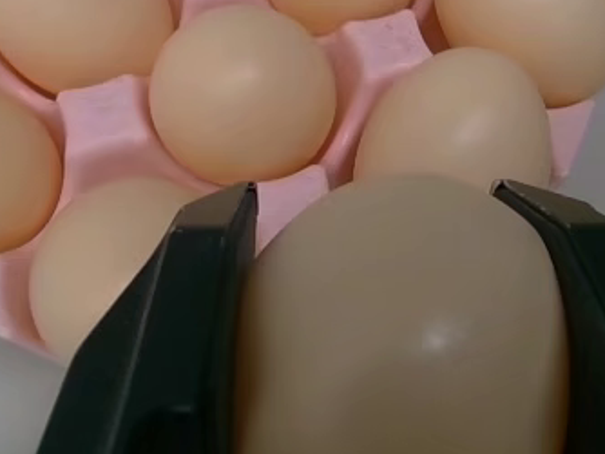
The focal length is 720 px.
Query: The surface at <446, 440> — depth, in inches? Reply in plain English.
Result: The surface at <446, 440> lies at roughly 2.8 in from the camera.
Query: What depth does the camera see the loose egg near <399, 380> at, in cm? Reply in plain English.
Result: From the lens, the loose egg near <399, 380> is about 7.0 cm away.
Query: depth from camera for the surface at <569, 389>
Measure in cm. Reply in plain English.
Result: The distance from the camera to the surface at <569, 389> is 7.6 cm.
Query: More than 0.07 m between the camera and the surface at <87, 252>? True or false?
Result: True.
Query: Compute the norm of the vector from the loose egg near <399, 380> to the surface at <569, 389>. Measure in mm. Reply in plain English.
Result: The actual distance between the loose egg near <399, 380> and the surface at <569, 389> is close to 20 mm.
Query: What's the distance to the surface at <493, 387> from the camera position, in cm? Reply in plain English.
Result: The distance from the camera to the surface at <493, 387> is 7.1 cm.
